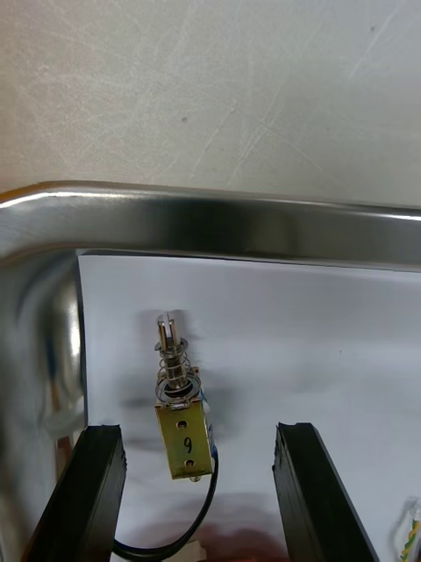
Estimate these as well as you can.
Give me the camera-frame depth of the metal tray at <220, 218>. 0.064 metres or so.
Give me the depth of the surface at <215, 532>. 0.140 metres or so.
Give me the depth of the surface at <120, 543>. 0.136 metres or so.
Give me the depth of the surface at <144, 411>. 0.114 metres or so.
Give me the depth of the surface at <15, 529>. 0.105 metres or so.
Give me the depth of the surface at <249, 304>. 0.102 metres or so.
